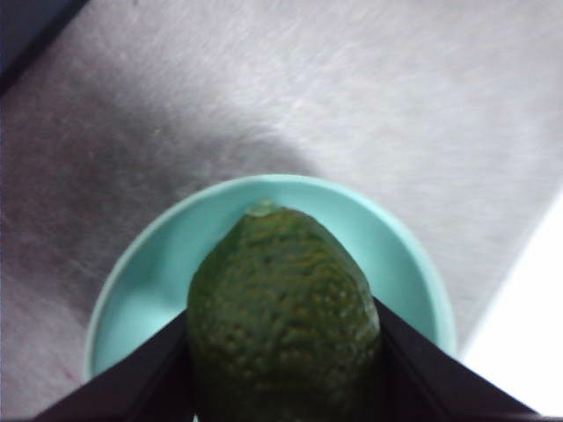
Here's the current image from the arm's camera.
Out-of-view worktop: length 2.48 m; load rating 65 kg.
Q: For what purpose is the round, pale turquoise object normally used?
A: It is normally used for holding or serving food.
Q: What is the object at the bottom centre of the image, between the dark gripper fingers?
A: The object appears to be an avocado.
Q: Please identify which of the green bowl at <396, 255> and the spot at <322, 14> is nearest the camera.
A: The green bowl at <396, 255>.
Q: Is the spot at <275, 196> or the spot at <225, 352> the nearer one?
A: The spot at <225, 352>.
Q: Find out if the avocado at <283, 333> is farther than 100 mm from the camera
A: No.
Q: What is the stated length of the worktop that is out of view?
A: 2.48 m
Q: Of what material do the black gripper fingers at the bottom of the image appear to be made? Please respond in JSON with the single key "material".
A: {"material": "plastic"}
